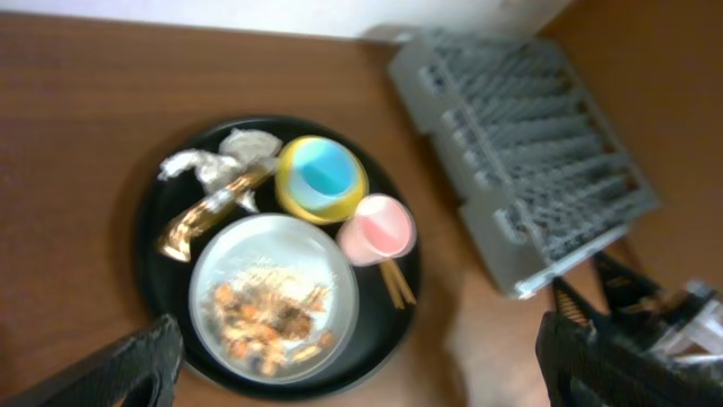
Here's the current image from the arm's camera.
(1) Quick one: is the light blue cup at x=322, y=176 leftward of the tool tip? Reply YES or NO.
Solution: YES
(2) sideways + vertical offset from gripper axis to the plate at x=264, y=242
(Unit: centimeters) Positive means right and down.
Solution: -12, 16
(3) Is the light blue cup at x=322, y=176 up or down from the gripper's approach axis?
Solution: down
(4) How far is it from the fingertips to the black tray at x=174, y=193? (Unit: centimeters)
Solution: 39
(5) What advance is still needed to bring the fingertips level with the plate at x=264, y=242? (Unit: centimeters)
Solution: 30
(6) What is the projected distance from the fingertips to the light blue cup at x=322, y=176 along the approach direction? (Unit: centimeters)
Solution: 34
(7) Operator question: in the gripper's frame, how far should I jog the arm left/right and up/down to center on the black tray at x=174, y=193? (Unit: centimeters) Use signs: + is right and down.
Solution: -22, 10
